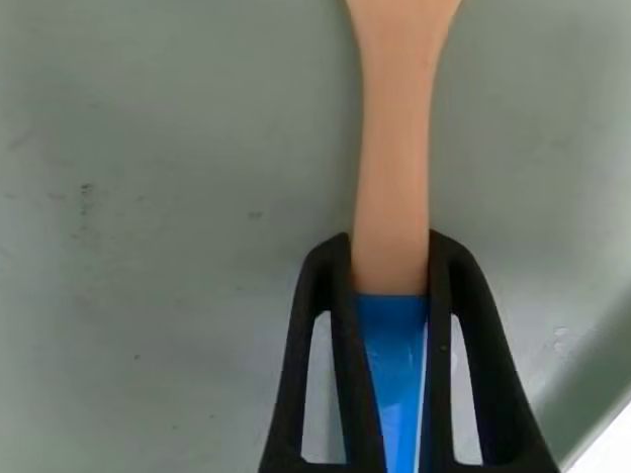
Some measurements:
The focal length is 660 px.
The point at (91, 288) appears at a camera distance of 11.9 centimetres.
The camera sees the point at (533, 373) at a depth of 12.9 centimetres.
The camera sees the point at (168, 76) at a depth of 10.4 centimetres.
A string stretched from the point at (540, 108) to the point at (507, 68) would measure 0.9 centimetres.
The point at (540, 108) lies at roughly 10.8 centimetres from the camera.
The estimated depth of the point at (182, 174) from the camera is 11.1 centimetres.
